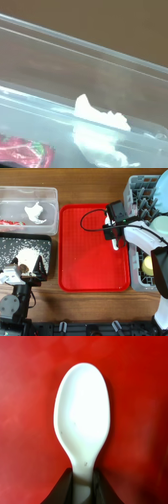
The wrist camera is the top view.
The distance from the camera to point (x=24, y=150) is 34 cm.
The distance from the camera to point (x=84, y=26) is 60 cm.
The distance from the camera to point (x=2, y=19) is 44 cm.
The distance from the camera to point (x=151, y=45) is 59 cm.
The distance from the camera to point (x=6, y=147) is 35 cm.
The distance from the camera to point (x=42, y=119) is 27 cm.
